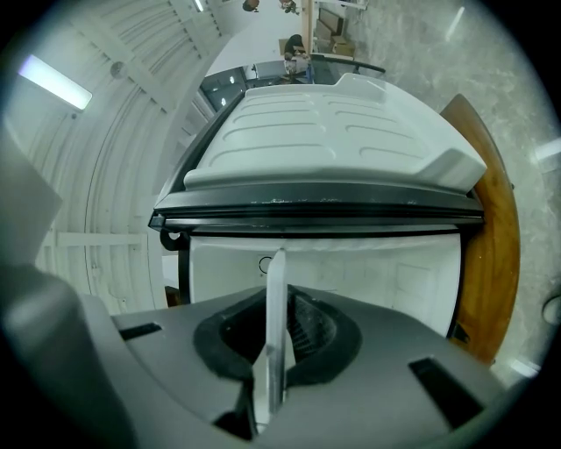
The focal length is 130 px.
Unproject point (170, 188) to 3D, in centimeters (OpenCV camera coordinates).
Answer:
(-13.5, -4.3, 13.4)

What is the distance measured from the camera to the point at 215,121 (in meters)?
0.202

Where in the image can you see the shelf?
(276, 317)

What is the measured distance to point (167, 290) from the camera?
1.423m

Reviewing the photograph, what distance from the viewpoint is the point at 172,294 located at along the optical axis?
1457 mm

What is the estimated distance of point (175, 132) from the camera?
4.361 ft

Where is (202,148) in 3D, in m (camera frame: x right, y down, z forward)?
(-0.120, -0.116, 0.172)

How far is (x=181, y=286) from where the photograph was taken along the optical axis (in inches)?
6.11

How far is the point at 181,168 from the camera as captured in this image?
0.147 m

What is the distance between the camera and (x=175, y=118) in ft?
4.114

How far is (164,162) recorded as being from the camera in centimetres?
125.8
